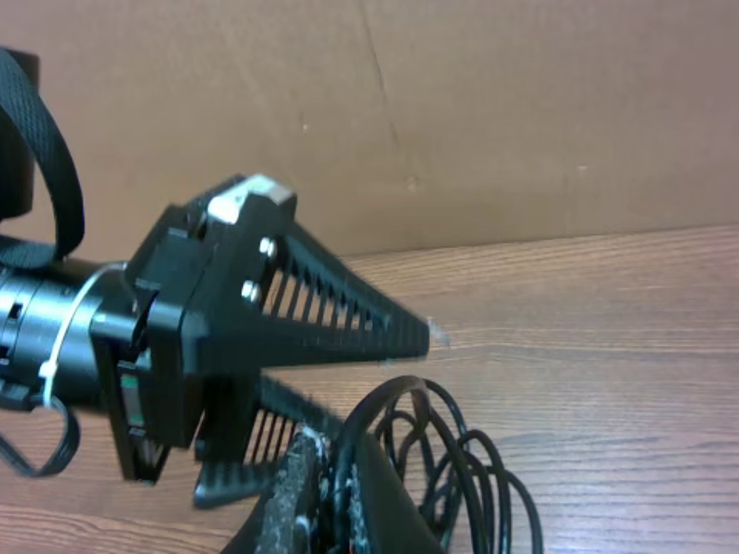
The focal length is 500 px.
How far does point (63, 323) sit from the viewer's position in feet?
0.53

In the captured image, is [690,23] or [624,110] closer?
[690,23]

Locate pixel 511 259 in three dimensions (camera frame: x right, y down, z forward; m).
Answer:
(0.182, -0.023, 0.649)

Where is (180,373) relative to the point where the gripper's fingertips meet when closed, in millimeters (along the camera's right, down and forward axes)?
(-50, -7, 47)

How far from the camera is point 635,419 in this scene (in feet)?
1.61

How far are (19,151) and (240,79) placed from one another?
39.8 cm

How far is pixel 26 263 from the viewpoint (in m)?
0.17

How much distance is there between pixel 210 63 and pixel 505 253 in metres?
0.42

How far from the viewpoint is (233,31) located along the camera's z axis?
1.596 feet

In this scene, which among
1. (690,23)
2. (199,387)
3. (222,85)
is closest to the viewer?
(199,387)

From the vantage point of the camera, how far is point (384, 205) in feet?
2.12

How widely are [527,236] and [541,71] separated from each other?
229 mm

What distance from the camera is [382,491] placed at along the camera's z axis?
70 mm

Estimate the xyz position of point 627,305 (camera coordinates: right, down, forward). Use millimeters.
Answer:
(286, 32, 566)

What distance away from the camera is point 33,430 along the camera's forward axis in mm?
692

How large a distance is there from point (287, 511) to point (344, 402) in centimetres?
53.7

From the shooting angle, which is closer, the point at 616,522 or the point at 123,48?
the point at 616,522

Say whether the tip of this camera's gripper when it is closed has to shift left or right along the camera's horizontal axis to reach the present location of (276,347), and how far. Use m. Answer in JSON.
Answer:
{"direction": "left", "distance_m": 0.023}

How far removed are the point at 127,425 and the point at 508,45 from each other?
1.487ft

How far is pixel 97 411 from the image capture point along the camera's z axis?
6.68 inches

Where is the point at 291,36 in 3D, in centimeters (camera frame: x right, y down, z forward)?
(-7.7, -23.6, 48.4)

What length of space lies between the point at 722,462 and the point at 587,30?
0.40 metres

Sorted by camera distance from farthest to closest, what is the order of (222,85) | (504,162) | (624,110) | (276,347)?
(504,162), (222,85), (624,110), (276,347)

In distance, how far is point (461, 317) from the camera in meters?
0.61

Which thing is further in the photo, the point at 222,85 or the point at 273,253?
the point at 222,85

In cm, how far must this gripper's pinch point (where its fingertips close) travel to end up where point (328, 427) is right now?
14.3

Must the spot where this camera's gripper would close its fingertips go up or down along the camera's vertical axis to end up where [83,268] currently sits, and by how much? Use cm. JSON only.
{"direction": "up", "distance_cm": 3.7}
